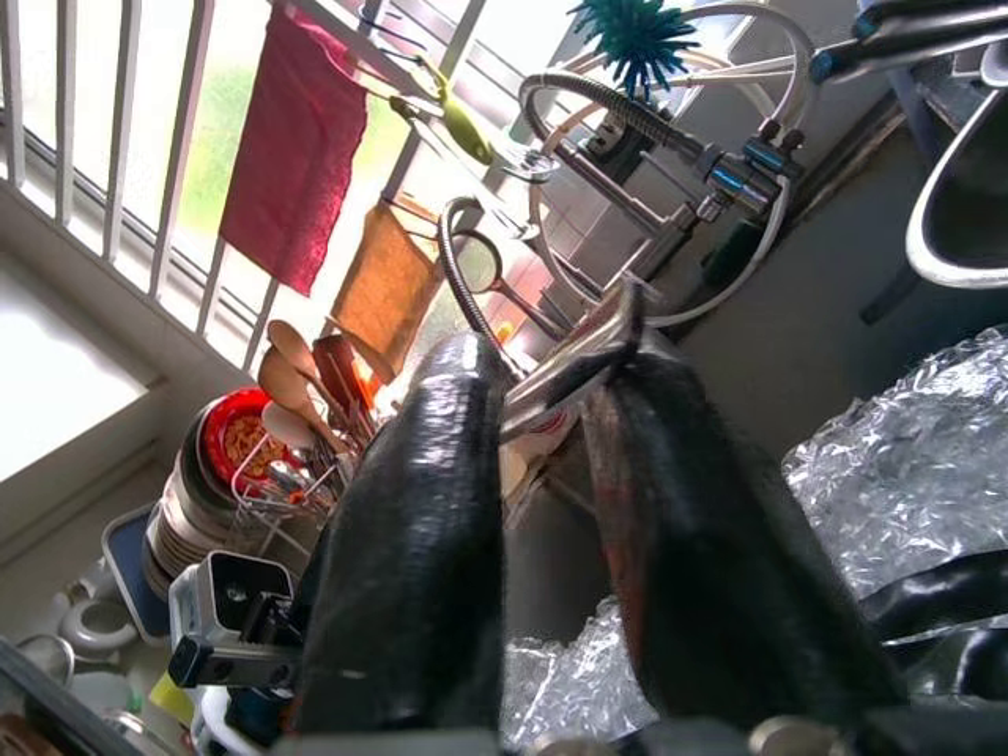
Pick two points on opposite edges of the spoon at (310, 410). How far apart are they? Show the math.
Physical size ≈ 16.1 cm
Edge pixels: (261, 361), (348, 448)
Apparent size = sqrt((348 - 261)^2 + (448 - 361)^2) = 123 px
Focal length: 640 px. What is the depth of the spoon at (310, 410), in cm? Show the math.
Depth = focal length * physical size / apparent size = 640 * 16.1 / 123 = 83.8 cm
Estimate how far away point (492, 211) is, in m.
0.696
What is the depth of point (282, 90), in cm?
76.0
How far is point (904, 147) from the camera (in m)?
0.481
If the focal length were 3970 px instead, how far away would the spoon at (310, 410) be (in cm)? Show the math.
Depth = focal length * physical size / apparent size = 3970 * 16.1 / 123 = 519.7 cm
